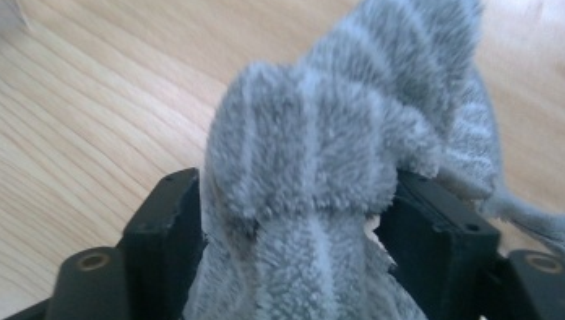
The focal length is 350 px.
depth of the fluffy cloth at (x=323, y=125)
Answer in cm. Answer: 8.2 centimetres.
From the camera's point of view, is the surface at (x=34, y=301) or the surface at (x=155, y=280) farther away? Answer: The surface at (x=34, y=301).
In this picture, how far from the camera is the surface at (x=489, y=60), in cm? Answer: 17.5 centimetres.
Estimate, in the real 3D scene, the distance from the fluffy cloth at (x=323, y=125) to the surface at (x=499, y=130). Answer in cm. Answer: 11.7 centimetres.
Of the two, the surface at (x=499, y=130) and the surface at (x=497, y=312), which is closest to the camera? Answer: The surface at (x=497, y=312).
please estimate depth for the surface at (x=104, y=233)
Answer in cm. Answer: 14.0 centimetres.
